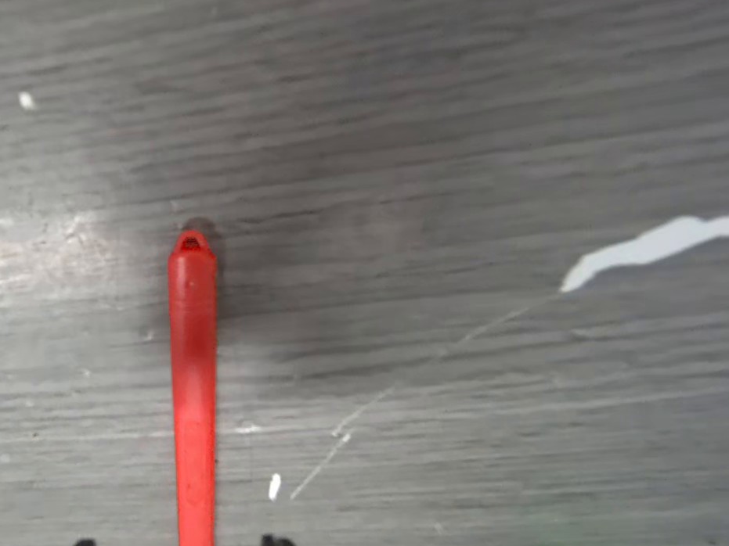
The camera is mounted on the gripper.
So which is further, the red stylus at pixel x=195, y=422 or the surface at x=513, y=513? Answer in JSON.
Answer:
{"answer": "surface at x=513, y=513"}
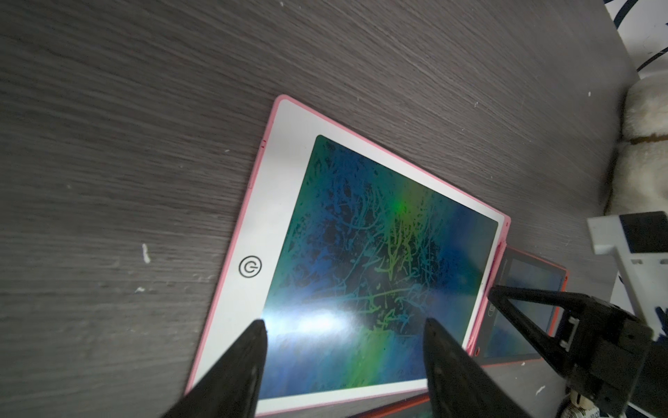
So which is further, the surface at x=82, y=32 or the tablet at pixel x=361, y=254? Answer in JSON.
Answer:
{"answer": "tablet at pixel x=361, y=254"}
